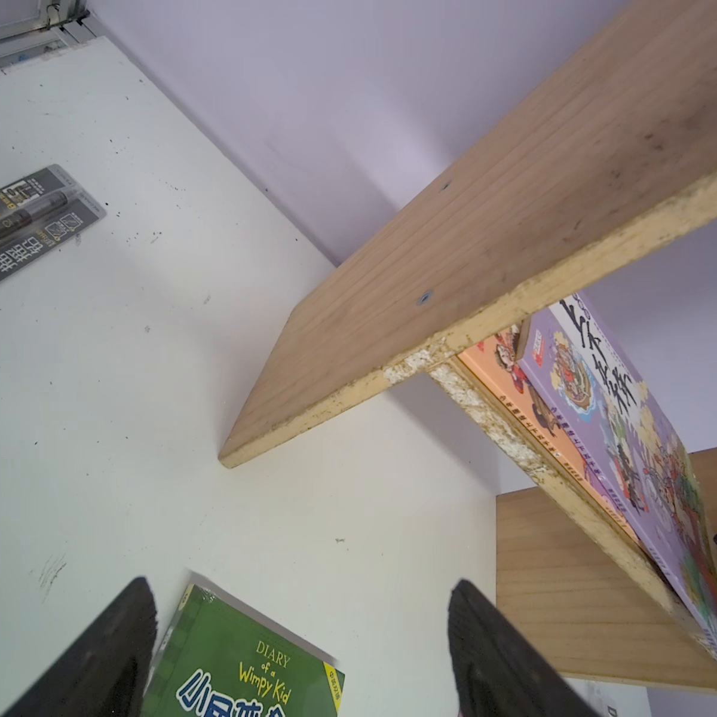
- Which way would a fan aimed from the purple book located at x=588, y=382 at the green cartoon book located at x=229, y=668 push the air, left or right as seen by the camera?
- Left.
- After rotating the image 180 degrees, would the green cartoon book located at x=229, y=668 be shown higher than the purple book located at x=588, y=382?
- Yes.
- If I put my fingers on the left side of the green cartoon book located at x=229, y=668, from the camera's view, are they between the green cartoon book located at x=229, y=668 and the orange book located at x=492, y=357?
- No.
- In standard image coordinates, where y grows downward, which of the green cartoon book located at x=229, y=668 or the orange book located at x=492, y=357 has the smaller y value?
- The orange book.
